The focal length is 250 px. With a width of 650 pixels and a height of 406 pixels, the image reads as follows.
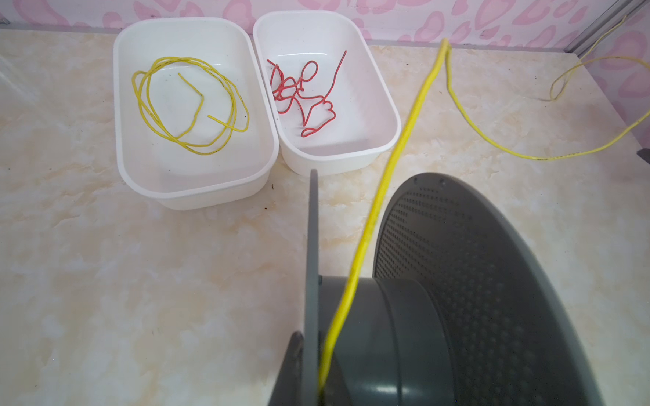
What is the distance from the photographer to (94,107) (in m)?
0.314

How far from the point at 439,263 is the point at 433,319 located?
0.075 ft

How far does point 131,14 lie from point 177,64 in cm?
14.1

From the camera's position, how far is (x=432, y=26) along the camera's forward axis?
52.7cm

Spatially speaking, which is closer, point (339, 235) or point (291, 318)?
point (291, 318)

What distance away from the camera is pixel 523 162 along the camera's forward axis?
0.451 metres

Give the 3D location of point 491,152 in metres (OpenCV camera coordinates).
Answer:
(0.281, -0.081, 0.443)

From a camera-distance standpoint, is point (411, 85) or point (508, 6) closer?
point (411, 85)

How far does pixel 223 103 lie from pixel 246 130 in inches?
2.25

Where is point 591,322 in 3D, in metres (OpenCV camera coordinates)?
(0.359, 0.152, 0.360)

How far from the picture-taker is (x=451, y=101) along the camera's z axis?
18.55 inches

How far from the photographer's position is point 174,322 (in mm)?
247

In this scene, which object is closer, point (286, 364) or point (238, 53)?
point (286, 364)

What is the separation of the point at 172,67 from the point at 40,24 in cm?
24.1

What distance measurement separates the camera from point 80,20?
0.371 meters

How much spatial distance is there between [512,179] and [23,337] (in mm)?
652

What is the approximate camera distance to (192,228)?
0.938ft

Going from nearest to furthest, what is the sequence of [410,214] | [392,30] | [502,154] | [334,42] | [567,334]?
[567,334]
[410,214]
[334,42]
[502,154]
[392,30]

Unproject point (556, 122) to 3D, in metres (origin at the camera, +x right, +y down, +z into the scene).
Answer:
(0.444, -0.144, 0.511)

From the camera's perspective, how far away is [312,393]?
61mm

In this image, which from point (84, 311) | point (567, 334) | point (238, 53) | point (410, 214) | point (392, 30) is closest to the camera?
point (567, 334)

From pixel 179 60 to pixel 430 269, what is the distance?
1.178ft

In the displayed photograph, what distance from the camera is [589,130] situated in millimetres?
525
